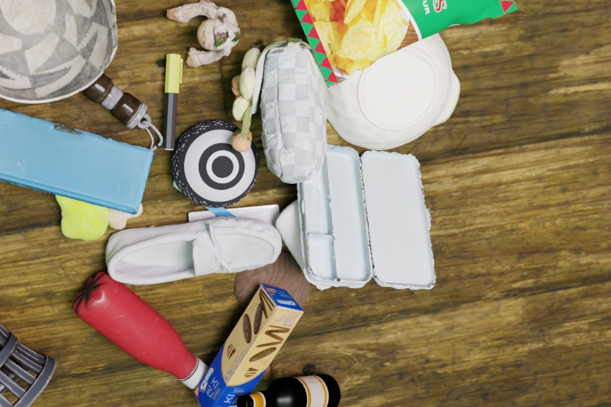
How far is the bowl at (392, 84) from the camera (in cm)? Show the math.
Edge pixels: (330, 123), (451, 63)
Physical size across the view ≈ 18.3 cm
Size in pixels = √((451 − 330)² + (123 − 63)²) = 135 px
Focal length ≈ 680 px
Distance = focal length × physical size ÷ size in pixels = 680 × 18.3 ÷ 135 = 92.2 cm
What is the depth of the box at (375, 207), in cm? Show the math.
Edge pixels: (345, 146), (345, 286)
Physical size across the view ≈ 18.9 cm
Size in pixels = 286 − 146 = 140 px
Distance = focal length × physical size ÷ size in pixels = 680 × 18.9 ÷ 140 = 91.8 cm
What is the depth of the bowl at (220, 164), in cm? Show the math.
Edge pixels: (217, 119), (217, 207)
Physical size across the view ≈ 11.7 cm
Size in pixels = 207 − 119 = 88 px
Distance = focal length × physical size ÷ size in pixels = 680 × 11.7 ÷ 88 = 90.4 cm
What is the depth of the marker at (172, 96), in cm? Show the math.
Edge pixels: (174, 53), (169, 150)
Physical size across the view ≈ 12.8 cm
Size in pixels = √((174 − 169)² + (150 − 53)²) = 97 px
Distance = focal length × physical size ÷ size in pixels = 680 × 12.8 ÷ 97 = 89.7 cm
